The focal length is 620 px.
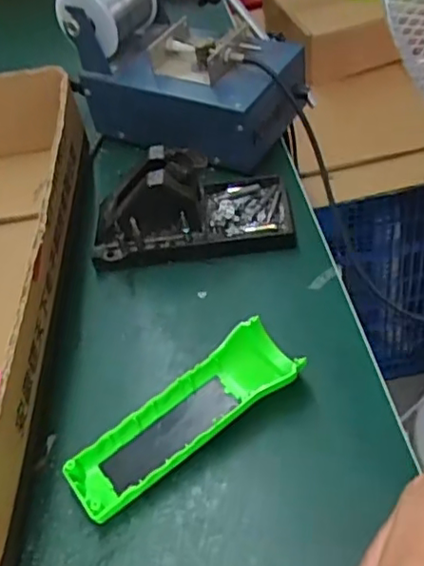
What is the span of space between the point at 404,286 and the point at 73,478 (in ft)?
2.58

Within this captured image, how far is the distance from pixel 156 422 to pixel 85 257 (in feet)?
0.56

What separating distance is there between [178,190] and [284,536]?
9.81 inches

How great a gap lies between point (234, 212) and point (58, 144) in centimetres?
14.8

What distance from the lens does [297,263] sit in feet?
1.56

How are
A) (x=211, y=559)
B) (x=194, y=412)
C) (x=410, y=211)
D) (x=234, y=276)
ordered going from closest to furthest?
(x=211, y=559) < (x=194, y=412) < (x=234, y=276) < (x=410, y=211)

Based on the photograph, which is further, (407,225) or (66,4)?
(407,225)

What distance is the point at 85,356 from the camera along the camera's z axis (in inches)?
17.54

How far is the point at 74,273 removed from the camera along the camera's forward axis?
0.50 meters

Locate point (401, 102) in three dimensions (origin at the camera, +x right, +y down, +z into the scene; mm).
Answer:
(304, -290, 1000)

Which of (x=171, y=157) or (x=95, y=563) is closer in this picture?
(x=95, y=563)

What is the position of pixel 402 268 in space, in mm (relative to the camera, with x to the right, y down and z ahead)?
(308, -23, 1008)

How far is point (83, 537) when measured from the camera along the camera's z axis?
1.167 feet

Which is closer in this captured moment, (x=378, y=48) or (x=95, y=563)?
(x=95, y=563)

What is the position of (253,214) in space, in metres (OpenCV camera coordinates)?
(0.034, -0.056, 0.513)

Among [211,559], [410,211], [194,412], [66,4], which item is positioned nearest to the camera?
[211,559]

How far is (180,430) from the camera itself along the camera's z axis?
385 mm

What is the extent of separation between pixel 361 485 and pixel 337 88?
28.57 inches

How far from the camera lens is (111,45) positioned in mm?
555

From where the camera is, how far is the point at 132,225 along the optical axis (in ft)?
1.57

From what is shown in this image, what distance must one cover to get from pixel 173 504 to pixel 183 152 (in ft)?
0.83

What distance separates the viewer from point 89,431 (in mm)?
405

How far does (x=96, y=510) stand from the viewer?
13.72 inches
